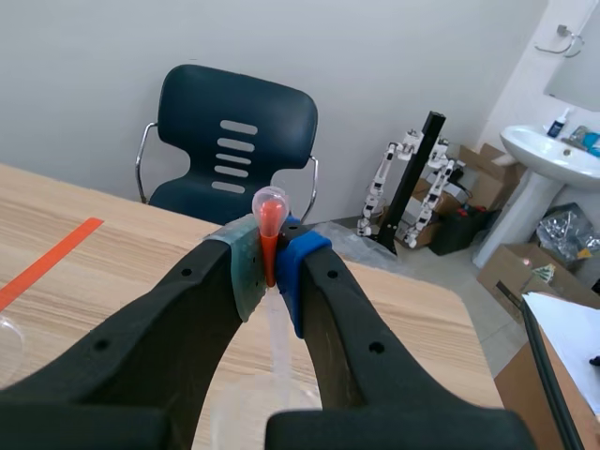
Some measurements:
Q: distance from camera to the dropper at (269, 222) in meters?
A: Close to 0.11 metres.
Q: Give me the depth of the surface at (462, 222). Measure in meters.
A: About 2.04 metres.
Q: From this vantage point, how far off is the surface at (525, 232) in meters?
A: About 1.98 metres.
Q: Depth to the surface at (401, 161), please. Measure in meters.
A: Estimated at 1.83 metres.
